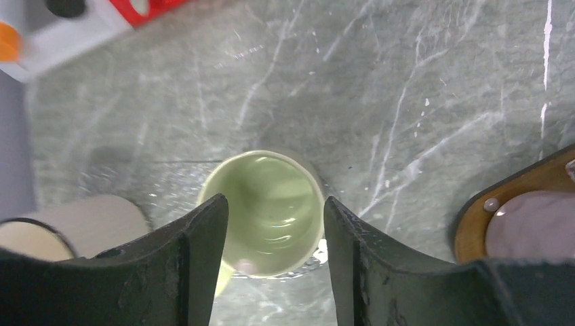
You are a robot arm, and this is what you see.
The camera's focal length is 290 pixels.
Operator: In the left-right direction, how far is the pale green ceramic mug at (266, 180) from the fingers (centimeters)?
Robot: It comes to 1.2 cm left.
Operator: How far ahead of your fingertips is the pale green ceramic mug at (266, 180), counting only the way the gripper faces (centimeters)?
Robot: That'd be 7.1 cm.
